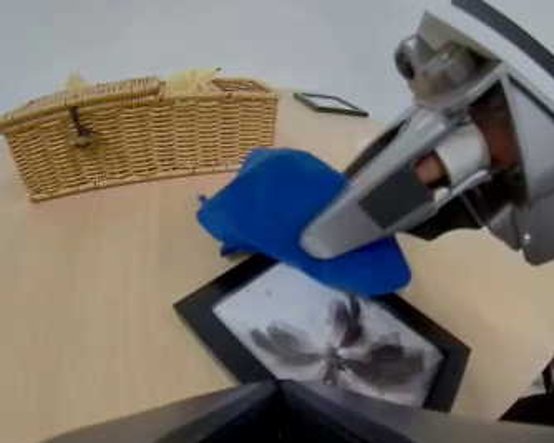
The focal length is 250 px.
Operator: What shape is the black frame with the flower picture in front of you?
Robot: Rectangular
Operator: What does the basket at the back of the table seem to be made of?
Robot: Woven wicker
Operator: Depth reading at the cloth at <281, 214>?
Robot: 14.8 cm
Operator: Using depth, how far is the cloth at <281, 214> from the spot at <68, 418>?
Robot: 16.5 cm
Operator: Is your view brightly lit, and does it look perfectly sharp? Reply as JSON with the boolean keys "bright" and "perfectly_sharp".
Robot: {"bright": true, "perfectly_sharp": false}
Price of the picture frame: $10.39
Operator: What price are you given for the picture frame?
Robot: The picture frame's price is $10.39.
